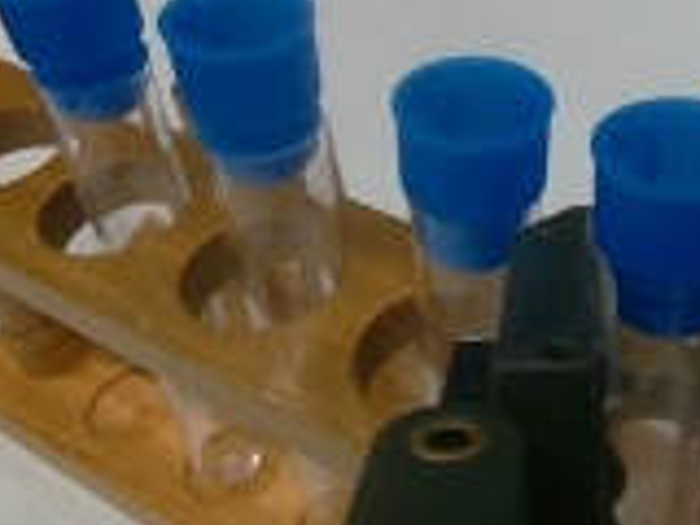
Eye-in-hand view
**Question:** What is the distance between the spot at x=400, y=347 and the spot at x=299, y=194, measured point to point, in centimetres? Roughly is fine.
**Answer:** about 3 cm

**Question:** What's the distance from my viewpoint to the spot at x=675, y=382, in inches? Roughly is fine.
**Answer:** about 3 in

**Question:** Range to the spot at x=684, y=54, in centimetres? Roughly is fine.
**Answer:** about 30 cm

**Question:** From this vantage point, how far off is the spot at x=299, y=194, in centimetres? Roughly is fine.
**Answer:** about 12 cm

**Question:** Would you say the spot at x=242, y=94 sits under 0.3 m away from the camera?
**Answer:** yep

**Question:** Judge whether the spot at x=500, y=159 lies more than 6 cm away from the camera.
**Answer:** yep

